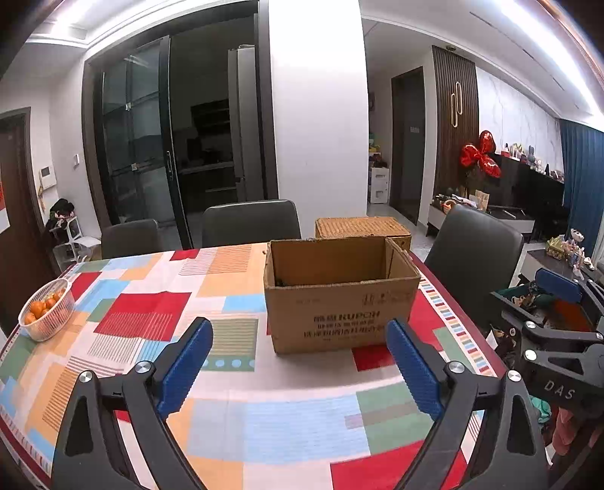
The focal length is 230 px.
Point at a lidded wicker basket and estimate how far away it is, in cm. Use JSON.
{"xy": [362, 228], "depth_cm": 63.0}
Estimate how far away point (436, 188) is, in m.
2.245
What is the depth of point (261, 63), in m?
1.035
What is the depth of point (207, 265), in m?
0.667
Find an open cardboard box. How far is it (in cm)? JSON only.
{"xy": [341, 301], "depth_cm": 32.1}
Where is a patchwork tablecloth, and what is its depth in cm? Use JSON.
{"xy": [151, 313], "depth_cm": 47.6}
